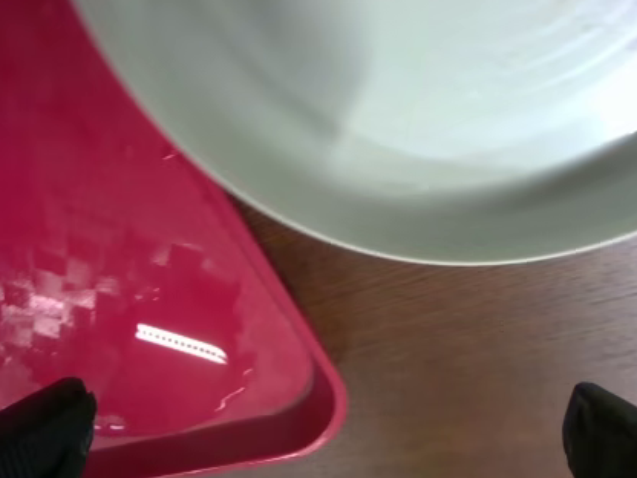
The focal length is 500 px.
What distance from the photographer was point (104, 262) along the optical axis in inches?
7.64

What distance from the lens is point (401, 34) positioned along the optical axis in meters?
0.133

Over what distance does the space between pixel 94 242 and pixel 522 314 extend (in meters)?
0.165

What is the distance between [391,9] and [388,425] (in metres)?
0.181

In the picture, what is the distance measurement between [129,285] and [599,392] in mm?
168

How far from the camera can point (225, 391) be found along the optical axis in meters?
0.230

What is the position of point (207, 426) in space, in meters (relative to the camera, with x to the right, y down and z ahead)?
(-0.054, 0.092, 0.248)

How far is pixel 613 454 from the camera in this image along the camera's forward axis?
8.0 cm

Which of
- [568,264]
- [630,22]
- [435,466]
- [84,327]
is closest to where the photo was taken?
[630,22]

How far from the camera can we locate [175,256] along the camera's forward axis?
18.8 centimetres

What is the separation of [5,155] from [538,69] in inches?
6.86

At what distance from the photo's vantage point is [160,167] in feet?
0.548

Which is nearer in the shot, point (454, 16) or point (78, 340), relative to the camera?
point (454, 16)

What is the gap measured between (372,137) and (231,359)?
0.119 meters

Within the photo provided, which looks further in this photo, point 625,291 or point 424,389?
point 424,389

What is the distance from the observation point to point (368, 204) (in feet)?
0.521

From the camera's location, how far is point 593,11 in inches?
4.91

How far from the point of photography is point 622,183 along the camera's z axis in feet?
0.472

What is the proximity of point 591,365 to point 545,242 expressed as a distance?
8.1 centimetres

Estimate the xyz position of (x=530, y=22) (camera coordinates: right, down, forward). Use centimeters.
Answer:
(5.6, -5.7, 12.8)

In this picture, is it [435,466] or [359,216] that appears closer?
[359,216]

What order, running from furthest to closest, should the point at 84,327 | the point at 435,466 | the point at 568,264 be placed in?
the point at 435,466 → the point at 84,327 → the point at 568,264

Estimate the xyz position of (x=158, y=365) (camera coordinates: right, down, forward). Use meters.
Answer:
(-0.072, 0.056, 0.225)
